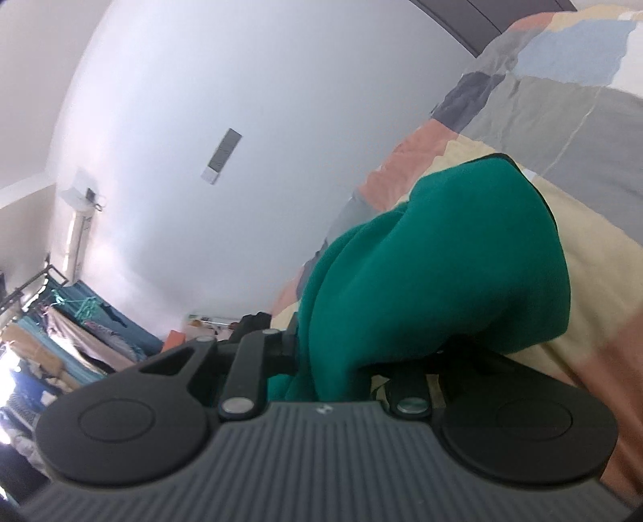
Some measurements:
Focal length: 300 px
farther from camera (point x=171, y=186 vs point x=280, y=278) = point x=280, y=278
point x=250, y=93 distance from viewpoint = 1.53 meters
depth reading for point x=85, y=232 = 1.85 meters
point-to-point distance point x=250, y=93–point x=280, y=278 = 1.21 meters
